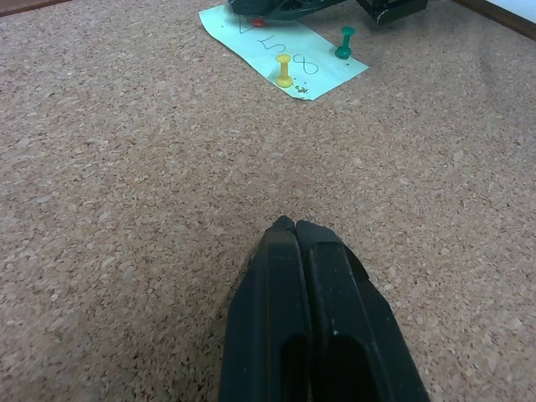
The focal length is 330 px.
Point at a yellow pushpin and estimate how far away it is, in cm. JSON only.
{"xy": [285, 70], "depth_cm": 14.6}
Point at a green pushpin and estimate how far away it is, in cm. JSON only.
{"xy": [345, 42], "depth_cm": 16.3}
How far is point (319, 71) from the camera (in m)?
0.158
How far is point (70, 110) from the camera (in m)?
0.123
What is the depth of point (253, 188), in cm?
11.4
